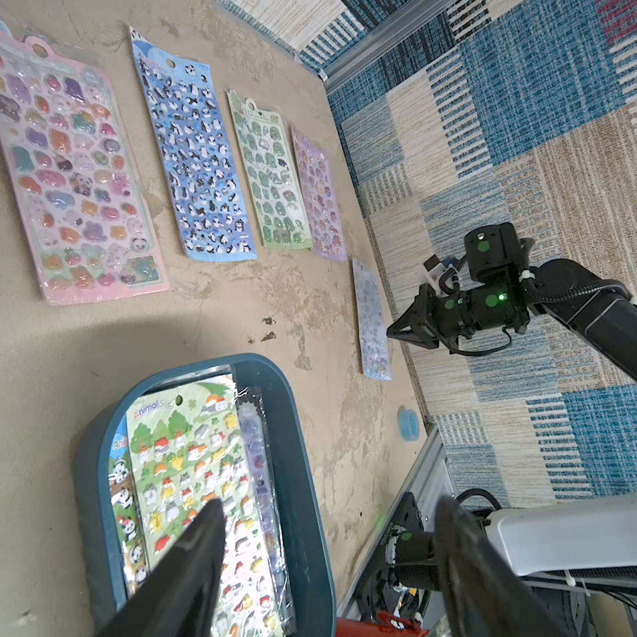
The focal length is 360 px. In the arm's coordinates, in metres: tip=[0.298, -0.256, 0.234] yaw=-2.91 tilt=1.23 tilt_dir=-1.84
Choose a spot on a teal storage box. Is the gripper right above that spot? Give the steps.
Teal storage box: at (256, 372)
Going straight down, the gripper lands at: (34, 516)
Offset right in the image ~ 0.112 m
Offset up in the image ~ 0.105 m
Image right, in the arm's axes = (cos(yaw), sin(yaw)) = (cos(-2.91), sin(-2.91)) = (-0.973, -0.230)
Image up, in the arm's axes = (-sin(yaw), cos(yaw)) = (0.230, -0.973)
Move = offset right * image right + offset up * image up = 0.112 * (-0.973, -0.230) + 0.105 * (0.230, -0.973) = (-0.085, -0.128) m
Target = tip + move = (0.298, -0.256) + (-0.085, -0.128) = (0.213, -0.384) m
Length of the move = sqrt((-0.085)**2 + (-0.128)**2) = 0.154 m
Lined up (within 0.02 m)? 0.154 >= 0.02, so no
